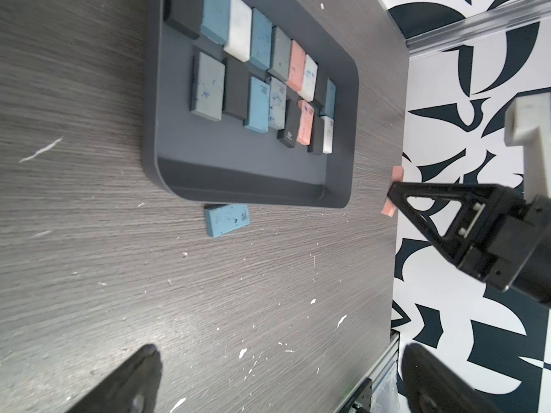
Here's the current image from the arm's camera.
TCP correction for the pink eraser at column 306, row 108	0.04m to the right and 0.06m up
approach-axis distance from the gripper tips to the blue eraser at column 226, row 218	0.15m
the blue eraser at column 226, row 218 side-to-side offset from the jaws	0.05m to the left
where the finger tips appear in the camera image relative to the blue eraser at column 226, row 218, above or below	below
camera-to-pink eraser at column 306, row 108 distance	0.31m
